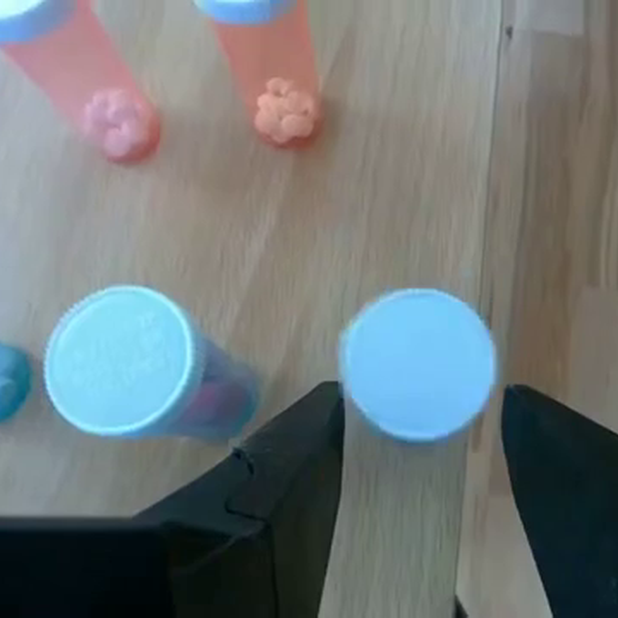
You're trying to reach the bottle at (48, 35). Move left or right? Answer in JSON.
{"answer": "left"}
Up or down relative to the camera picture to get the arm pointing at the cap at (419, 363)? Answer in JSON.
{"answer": "up"}
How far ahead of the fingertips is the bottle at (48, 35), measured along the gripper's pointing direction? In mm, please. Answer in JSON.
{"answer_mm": 40}
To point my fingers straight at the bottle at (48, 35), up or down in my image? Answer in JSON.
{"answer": "up"}
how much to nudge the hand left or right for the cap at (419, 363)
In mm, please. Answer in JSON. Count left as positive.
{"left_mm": 4}
